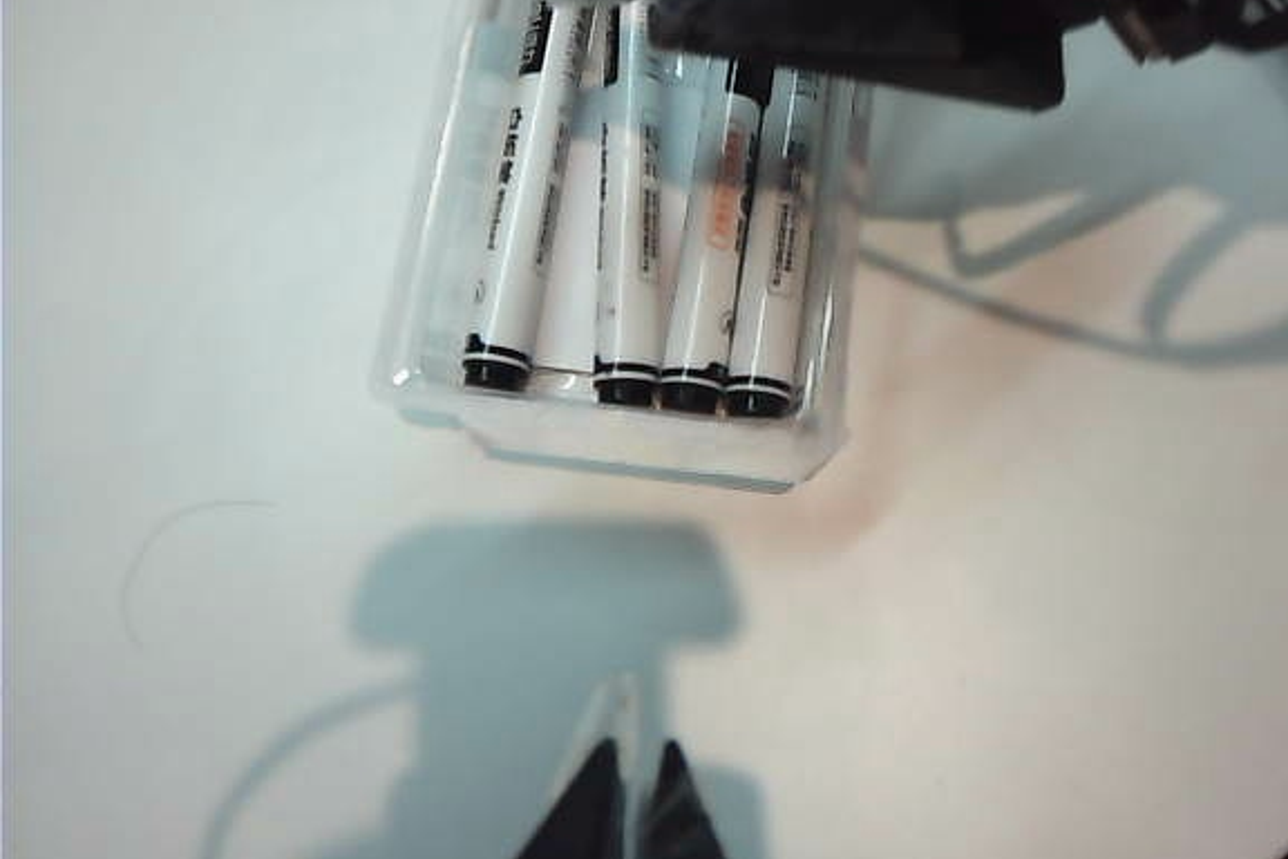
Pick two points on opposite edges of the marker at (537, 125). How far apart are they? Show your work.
Actual size ~ 1.6 cm
Endpoints: (505, 120), (569, 131)
Size in the image = sqrt((569 - 505)**2 + (131 - 120)**2) = 65 px
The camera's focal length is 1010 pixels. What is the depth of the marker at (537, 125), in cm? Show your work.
Depth = focal length * actual size / size in the image = 1010 * 1.6 / 65 = 24.9 cm
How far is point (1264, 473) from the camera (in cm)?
23.9
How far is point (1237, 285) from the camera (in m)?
0.251
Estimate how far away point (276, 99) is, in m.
0.269
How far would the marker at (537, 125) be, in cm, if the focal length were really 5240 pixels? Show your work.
Depth = focal length * actual size / size in the image = 5240 * 1.6 / 65 = 129.0 cm
